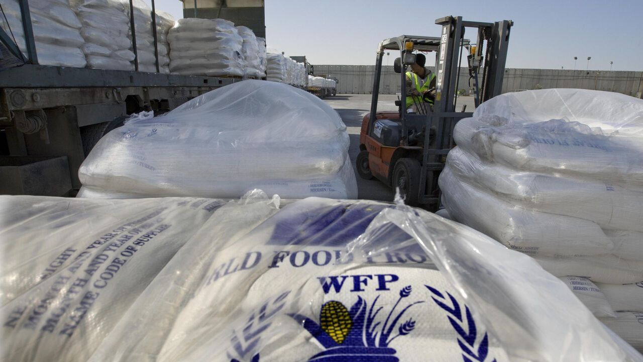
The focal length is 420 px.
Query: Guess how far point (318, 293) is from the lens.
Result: 1.63 metres
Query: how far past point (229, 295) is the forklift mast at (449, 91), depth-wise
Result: 3.15 metres
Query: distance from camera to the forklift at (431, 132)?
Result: 4.94 metres
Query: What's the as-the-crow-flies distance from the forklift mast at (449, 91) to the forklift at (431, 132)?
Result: 0.50 metres
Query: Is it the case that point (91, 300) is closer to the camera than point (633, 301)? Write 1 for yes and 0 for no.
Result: 1
